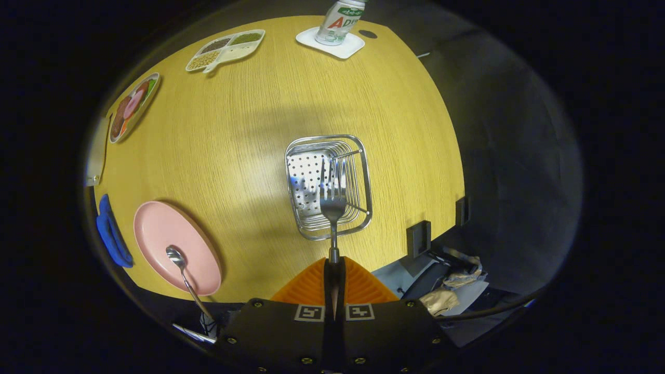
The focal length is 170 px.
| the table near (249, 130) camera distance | 0.206 m |
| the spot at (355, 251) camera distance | 0.266 m |
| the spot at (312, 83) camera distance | 0.225 m |
